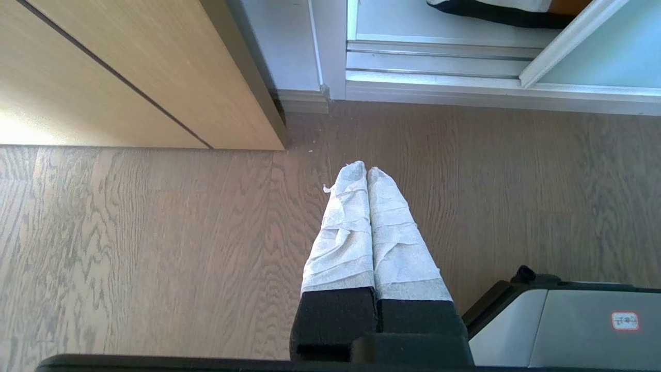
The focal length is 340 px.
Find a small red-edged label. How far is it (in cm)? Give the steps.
Location: (625, 321)
Edge pixels: (612, 321), (639, 321)
Size in the image = 639 - 612 = 27 px
Real size ≈ 3.3 cm
Depth = focal length · real size / size in the image = 340 · 3.3 / 27 = 41.6 cm
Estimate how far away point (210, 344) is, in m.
0.665
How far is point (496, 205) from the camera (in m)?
0.709
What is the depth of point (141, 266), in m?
0.695
